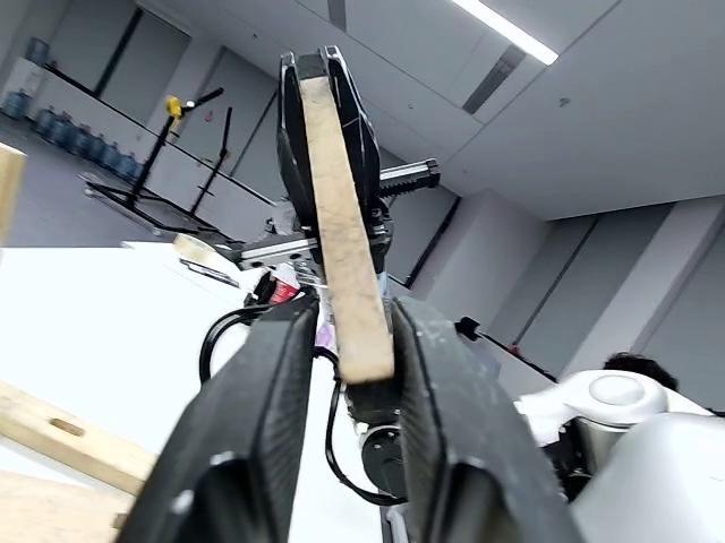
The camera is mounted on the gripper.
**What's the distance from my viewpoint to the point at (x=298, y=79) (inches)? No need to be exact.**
5 inches

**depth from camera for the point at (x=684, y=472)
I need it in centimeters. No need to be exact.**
21 centimeters

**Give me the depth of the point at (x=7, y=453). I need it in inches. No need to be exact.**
11 inches

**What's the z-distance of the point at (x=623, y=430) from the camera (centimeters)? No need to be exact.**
27 centimeters

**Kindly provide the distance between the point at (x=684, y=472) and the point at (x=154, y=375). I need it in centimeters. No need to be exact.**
57 centimeters

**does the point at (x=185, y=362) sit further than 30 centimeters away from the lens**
yes

